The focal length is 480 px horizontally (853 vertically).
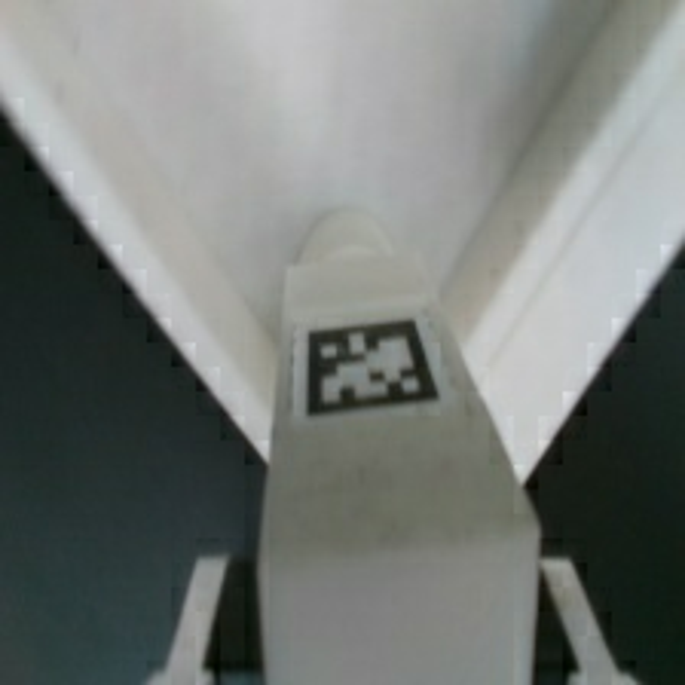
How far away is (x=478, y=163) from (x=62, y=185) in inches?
4.41

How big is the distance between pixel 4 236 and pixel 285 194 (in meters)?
0.08

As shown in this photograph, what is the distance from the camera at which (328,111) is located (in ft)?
0.43

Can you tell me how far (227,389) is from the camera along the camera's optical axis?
0.12 m

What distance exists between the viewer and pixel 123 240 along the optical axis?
12.4 cm

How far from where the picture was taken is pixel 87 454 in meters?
0.15

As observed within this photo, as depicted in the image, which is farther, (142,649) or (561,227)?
(142,649)

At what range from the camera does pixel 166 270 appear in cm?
12.2

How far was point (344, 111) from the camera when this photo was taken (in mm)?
131

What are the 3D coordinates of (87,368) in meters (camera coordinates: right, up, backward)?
(-0.077, -0.005, -0.143)

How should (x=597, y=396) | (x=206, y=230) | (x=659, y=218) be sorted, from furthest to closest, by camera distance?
(x=597, y=396) > (x=206, y=230) > (x=659, y=218)

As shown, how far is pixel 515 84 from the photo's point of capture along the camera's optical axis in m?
0.13

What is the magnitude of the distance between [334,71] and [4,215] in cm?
9.4

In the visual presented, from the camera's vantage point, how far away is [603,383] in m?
0.15

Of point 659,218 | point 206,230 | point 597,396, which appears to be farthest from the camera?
point 597,396

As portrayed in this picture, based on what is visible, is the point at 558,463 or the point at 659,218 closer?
the point at 659,218

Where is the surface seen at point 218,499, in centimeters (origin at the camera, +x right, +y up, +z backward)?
(-4.1, -2.9, -15.5)

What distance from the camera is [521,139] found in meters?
0.14

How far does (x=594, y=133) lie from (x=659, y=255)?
2.3 centimetres

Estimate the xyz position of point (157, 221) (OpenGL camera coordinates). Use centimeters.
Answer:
(-5.0, 1.7, -12.7)

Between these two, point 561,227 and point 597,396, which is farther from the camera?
point 597,396

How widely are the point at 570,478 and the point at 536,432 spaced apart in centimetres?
4.7
